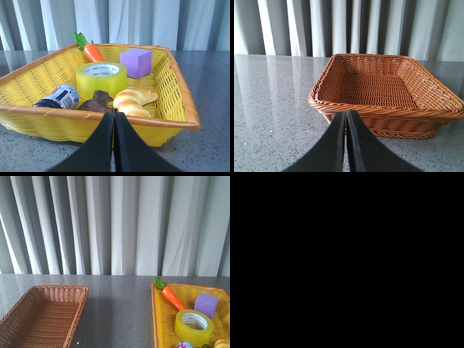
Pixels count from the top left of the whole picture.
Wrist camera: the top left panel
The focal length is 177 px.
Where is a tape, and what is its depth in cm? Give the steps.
Position in the image: (101, 79)
Edges: (76, 81), (127, 78)
Size in pixels = √((127 - 76)² + (81 - 78)²) = 51 px
Physical size ≈ 10.3 cm
Depth = focal length · physical size / size in pixels = 177 · 10.3 / 51 = 35.7 cm
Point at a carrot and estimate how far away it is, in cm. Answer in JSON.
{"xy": [91, 50], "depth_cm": 50.4}
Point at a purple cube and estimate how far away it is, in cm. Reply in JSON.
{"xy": [136, 62], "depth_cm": 43.0}
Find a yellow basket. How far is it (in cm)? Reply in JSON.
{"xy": [47, 123], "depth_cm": 22.3}
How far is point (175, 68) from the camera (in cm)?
35.0
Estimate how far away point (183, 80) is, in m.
0.288
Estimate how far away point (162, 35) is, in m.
0.714
